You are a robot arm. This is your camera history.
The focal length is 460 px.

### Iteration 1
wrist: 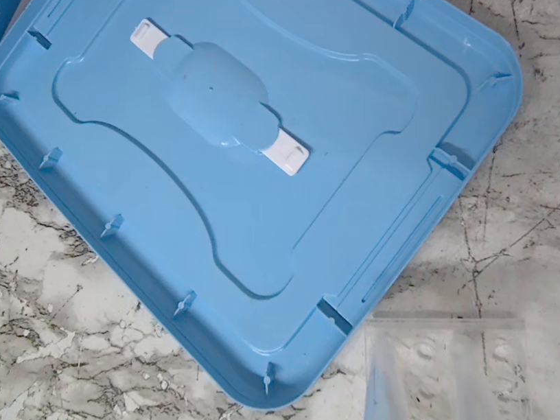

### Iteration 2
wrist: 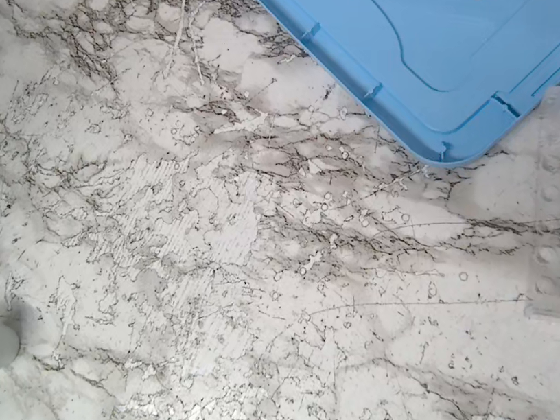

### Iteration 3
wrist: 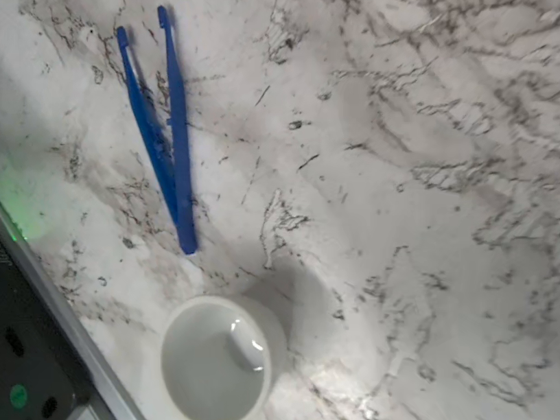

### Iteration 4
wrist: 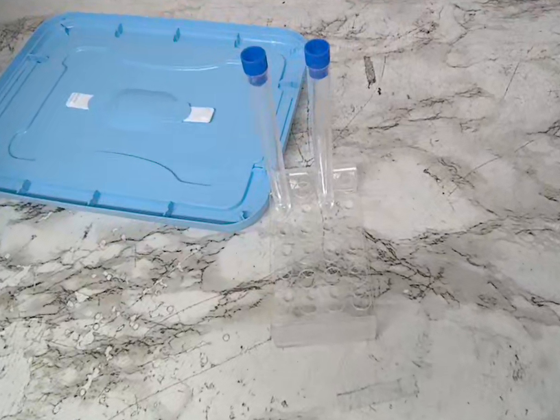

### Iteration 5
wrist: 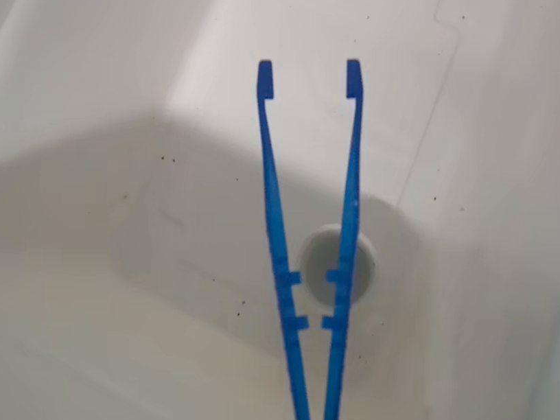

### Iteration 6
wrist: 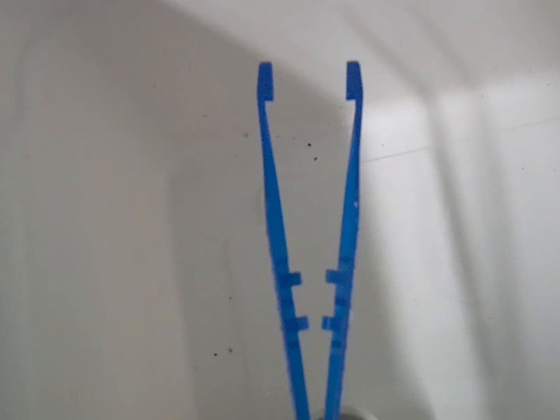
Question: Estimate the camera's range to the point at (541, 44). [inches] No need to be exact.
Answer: 8

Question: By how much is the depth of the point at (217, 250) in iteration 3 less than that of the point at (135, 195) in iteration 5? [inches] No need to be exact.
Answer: 4

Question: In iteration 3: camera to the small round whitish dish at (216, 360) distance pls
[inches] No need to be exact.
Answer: 7

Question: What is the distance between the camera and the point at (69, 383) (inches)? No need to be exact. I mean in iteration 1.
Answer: 12

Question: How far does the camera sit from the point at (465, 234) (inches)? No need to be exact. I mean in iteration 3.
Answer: 7

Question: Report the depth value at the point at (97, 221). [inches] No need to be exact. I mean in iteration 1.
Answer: 13

